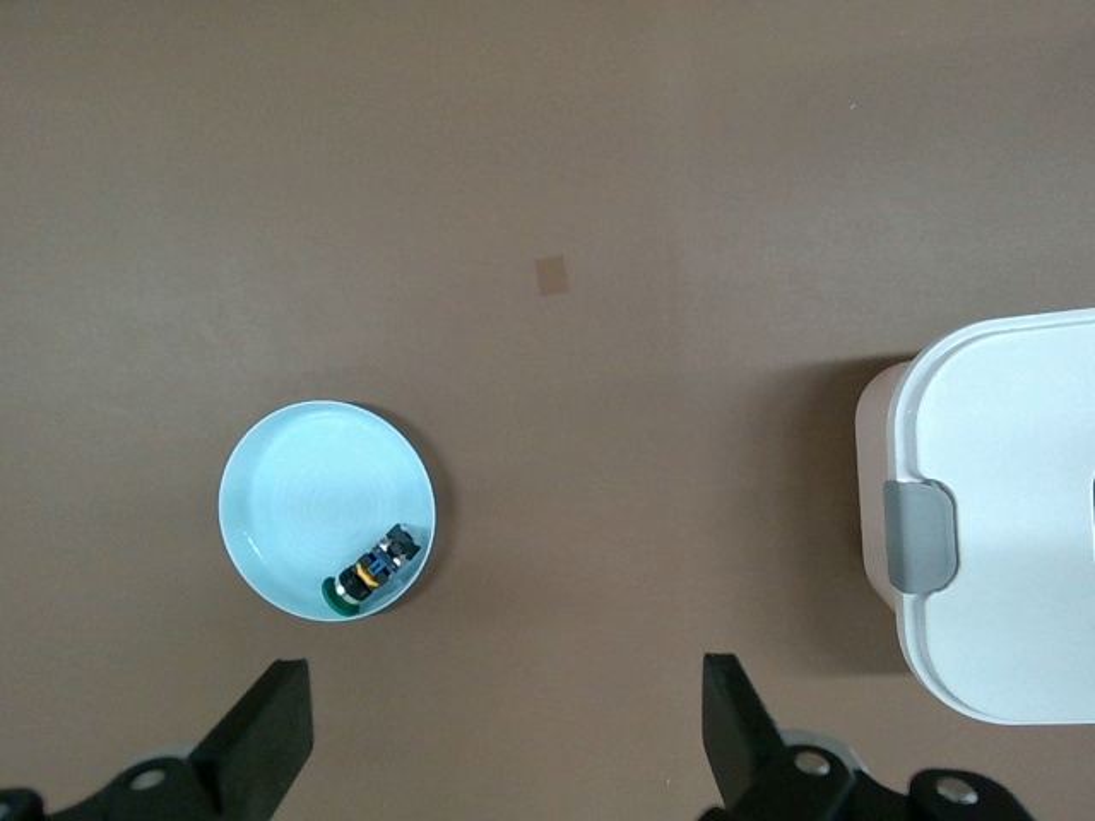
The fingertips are 38 cm off the table.
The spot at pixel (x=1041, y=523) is 15 cm above the table.
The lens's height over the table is 54 cm.
